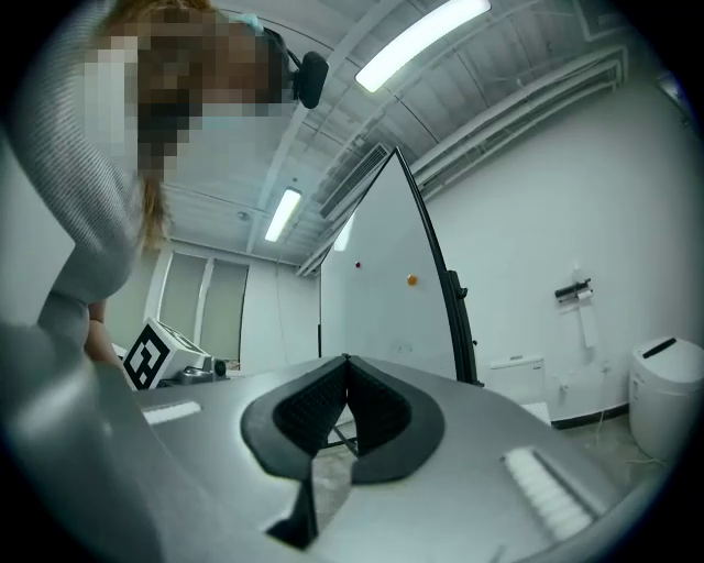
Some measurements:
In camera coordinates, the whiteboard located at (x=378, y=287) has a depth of 61.0 centimetres.
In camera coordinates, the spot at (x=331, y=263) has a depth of 115.7 centimetres.
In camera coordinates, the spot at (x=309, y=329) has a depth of 333.8 centimetres.
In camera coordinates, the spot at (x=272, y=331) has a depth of 287.5 centimetres.
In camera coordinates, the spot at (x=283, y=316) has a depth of 309.5 centimetres.
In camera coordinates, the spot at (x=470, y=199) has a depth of 133.4 centimetres.
